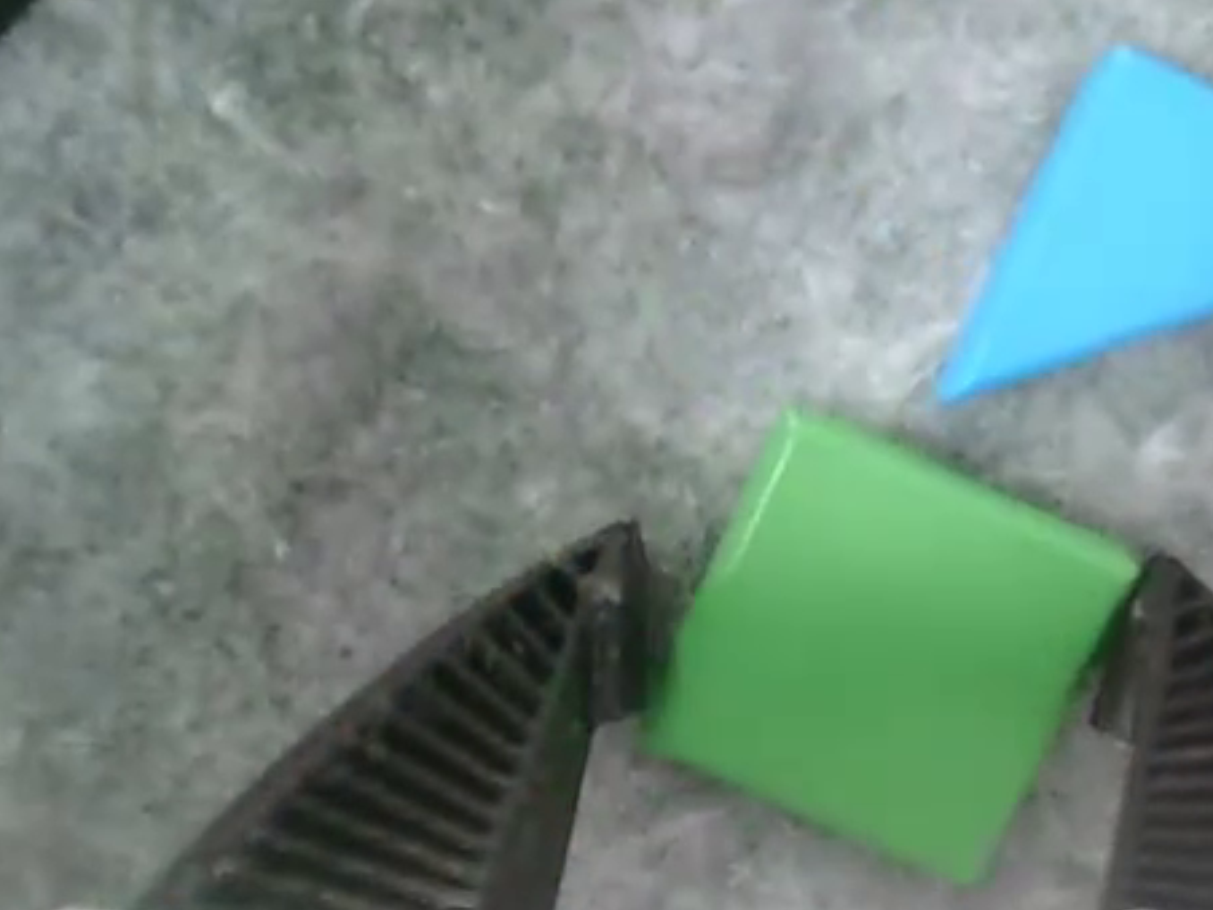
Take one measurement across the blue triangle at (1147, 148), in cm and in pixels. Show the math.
Actual span ≈ 2.6 cm
Edge pixels: (1113, 49), (1204, 315)
Span in the image = √((1204 - 1113)² + (315 - 49)²) = 281 px
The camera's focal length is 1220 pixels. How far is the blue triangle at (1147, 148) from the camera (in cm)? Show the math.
Depth = focal length × actual span / span in the image = 1220 × 2.6 / 281 = 11.3 cm
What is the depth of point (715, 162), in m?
0.122
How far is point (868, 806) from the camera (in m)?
0.121
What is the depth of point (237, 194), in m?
0.127
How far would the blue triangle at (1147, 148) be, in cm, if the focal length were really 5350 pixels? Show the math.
Depth = focal length × actual span / span in the image = 5350 × 2.6 / 281 = 49.5 cm
